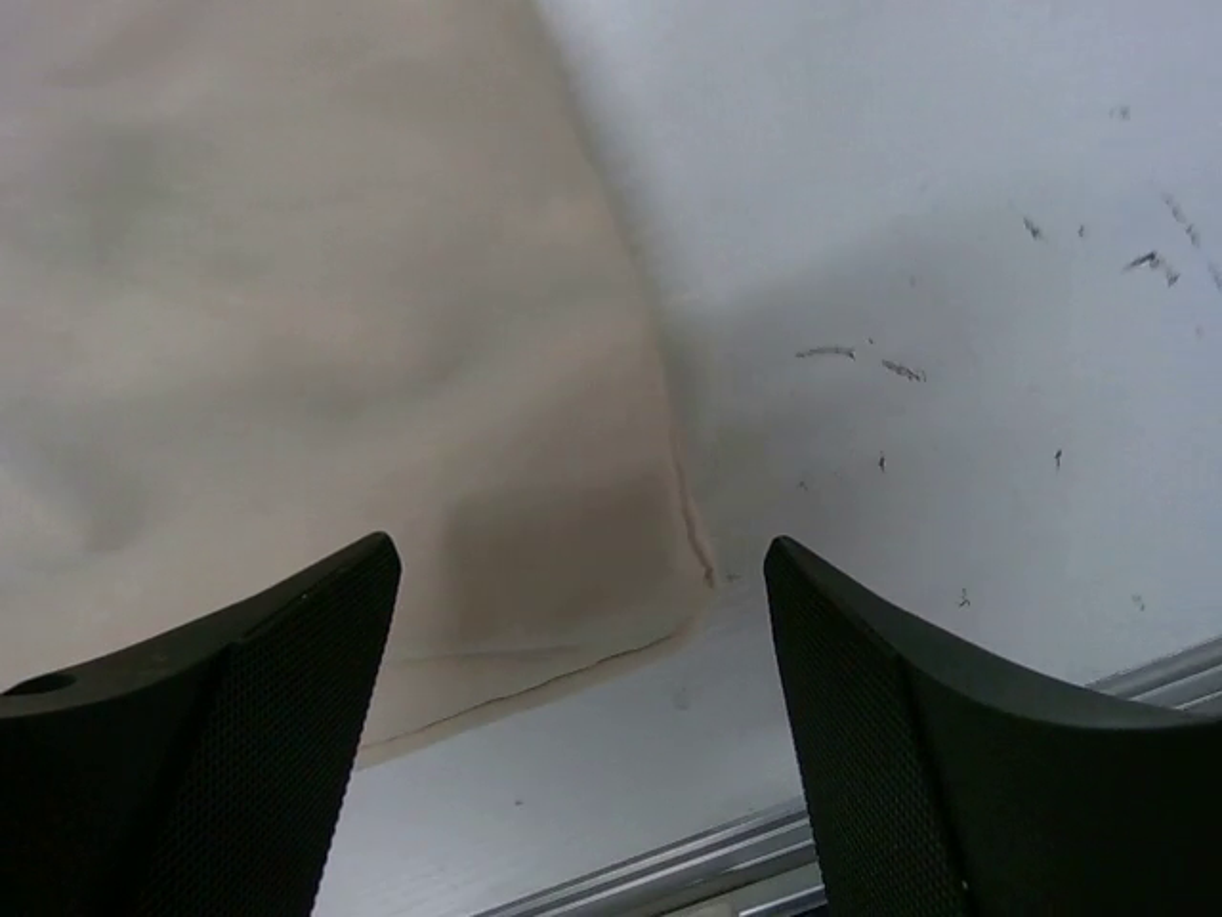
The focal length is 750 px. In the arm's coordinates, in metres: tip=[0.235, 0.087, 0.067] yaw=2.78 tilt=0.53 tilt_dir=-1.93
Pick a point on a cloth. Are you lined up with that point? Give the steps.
Cloth: pixel (323, 287)
Spot straight below the gripper: (588, 453)
Error right in the picture ≈ -0.066 m
Error up in the picture ≈ 0.045 m
Picture right, in the arm's axes = (cos(yaw), sin(yaw)) = (cos(2.78), sin(2.78)) = (-0.935, 0.354)
Picture up, in the arm's axes = (-sin(yaw), cos(yaw)) = (-0.354, -0.935)
Move = error right × picture right + error up × picture up = -0.066 × (-0.935, 0.354) + 0.045 × (-0.354, -0.935) = (0.046, -0.065) m
Target = tip + move = (0.235, 0.087) + (0.046, -0.065) = (0.281, 0.022) m
Length of the move = √(0.046² + (-0.065)²) = 0.080 m
Lined up (within 0.02 m)? 0.080 ≥ 0.02, so no
